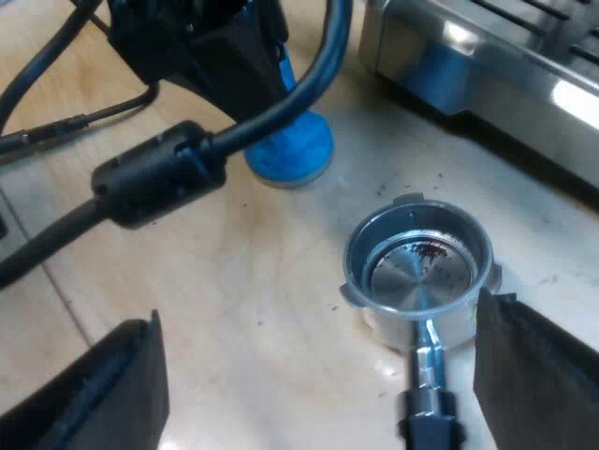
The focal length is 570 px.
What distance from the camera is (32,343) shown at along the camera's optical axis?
0.936 feet

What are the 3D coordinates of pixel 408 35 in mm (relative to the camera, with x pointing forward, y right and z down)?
(297, 52, -103)

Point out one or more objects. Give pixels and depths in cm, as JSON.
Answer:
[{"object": "table", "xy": [281, 309], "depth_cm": 27.2}, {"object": "holder", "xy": [418, 267], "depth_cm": 25.5}]

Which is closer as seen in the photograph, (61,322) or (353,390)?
(353,390)

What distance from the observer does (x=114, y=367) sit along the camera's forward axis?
8.4cm

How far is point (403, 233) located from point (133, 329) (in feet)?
0.590

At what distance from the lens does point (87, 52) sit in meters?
0.420

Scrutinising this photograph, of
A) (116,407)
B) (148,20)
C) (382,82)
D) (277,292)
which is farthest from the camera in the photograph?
(382,82)

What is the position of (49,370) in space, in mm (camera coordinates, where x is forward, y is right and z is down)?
(275, -123, 65)

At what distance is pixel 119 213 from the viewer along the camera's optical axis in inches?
6.65

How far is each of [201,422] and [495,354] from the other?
0.173 meters

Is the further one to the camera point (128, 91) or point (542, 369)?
point (128, 91)

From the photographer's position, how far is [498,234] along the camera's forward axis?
27.4cm

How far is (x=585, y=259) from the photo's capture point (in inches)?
10.21

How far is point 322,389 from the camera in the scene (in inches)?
9.69

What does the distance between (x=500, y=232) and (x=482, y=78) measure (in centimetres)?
7.3

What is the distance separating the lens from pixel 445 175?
0.300 metres

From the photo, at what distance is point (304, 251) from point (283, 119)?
0.424ft
